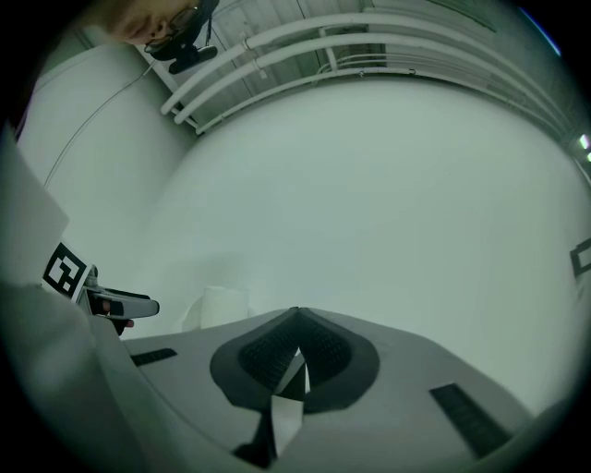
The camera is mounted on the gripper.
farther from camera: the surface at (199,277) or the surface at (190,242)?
The surface at (190,242)
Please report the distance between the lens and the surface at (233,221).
34.5cm
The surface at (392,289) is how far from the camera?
17.6cm
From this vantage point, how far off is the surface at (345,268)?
21.2cm
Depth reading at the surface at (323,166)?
32.0cm
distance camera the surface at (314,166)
33.0cm
